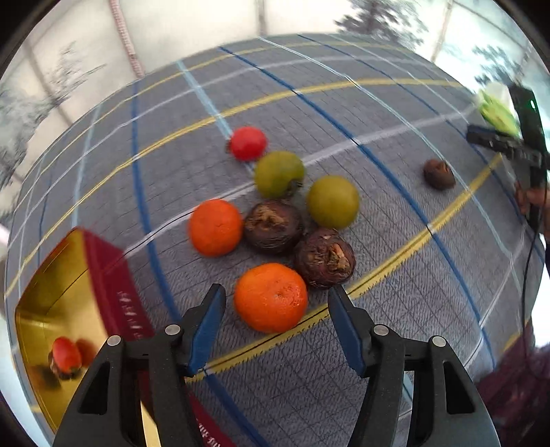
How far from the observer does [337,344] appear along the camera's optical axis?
117mm

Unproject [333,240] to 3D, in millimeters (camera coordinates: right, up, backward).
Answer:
(34, -5, -120)

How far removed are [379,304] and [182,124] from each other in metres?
0.264

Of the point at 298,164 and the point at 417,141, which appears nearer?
the point at 298,164

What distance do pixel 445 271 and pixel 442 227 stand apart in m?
0.042

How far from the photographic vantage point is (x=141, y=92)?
0.883 feet

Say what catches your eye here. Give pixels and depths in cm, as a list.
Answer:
- lone brown fruit (439, 174): 15.0 cm
- red fruit (248, 143): 15.7 cm
- orange mandarin (271, 296): 10.2 cm

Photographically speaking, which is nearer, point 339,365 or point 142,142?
point 339,365

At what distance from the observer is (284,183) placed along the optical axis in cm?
13.7

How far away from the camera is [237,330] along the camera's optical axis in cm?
12.3

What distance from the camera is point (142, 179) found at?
0.176m

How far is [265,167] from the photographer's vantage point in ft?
0.451

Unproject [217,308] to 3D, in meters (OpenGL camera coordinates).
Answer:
(-0.029, -0.039, -0.100)

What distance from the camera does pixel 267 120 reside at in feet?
0.660

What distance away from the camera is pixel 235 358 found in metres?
0.115

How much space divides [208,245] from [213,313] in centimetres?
4.5

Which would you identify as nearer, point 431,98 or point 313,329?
point 313,329
